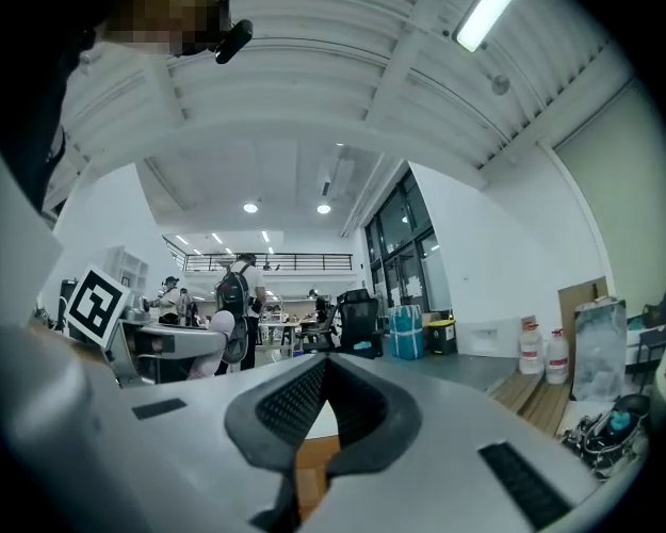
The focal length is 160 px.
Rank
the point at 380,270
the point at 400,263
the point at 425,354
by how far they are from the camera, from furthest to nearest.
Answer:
the point at 380,270
the point at 400,263
the point at 425,354

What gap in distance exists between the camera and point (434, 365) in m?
1.77

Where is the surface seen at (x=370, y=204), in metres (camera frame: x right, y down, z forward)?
(1.286, -2.158, 5.292)

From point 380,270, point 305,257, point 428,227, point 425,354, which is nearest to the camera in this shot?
point 425,354

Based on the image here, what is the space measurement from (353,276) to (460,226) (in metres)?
4.78

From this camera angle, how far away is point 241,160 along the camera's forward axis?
3802 millimetres

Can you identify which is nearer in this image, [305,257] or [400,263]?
[400,263]

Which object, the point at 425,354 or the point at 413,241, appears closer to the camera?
the point at 425,354

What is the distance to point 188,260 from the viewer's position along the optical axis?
541.1cm

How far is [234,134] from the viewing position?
107.1 cm

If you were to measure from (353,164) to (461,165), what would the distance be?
3.37 m

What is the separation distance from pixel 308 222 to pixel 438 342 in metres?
6.14

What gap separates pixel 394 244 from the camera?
4.54m

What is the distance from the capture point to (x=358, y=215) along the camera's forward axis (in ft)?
19.99

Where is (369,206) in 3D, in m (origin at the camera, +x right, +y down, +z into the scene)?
(1.265, -2.111, 5.377)

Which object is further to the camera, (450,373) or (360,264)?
(360,264)

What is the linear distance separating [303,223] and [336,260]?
6.974ft

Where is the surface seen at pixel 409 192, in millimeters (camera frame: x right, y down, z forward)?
(2093, -2038, 3954)

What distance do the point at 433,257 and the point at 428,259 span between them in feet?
0.44

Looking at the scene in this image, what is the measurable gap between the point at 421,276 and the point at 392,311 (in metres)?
1.48

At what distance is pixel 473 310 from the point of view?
6.393ft

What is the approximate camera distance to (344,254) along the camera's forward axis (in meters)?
6.98

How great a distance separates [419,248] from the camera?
143.26 inches
